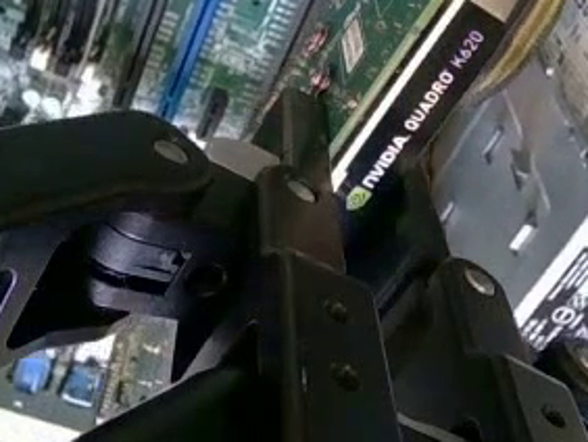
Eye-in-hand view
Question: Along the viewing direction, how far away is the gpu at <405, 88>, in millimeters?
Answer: 132 mm

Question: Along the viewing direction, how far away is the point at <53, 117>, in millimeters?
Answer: 392 mm

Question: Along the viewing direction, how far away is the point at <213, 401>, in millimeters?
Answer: 82 mm

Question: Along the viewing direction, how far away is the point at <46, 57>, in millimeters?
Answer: 358 mm

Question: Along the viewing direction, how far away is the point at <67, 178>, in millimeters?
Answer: 92 mm

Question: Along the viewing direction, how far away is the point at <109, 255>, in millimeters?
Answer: 103 mm

